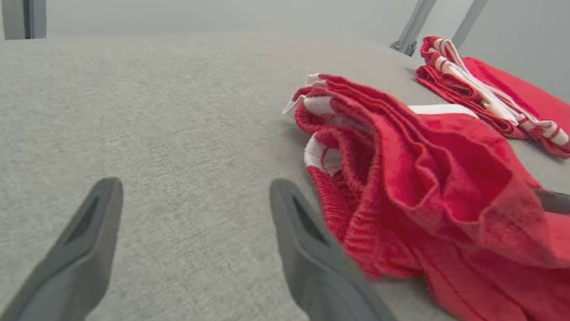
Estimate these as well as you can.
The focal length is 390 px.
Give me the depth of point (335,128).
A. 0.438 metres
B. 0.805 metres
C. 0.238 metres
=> C
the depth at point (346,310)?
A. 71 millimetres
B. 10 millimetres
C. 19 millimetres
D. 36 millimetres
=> A
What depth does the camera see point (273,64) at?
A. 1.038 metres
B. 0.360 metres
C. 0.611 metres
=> B
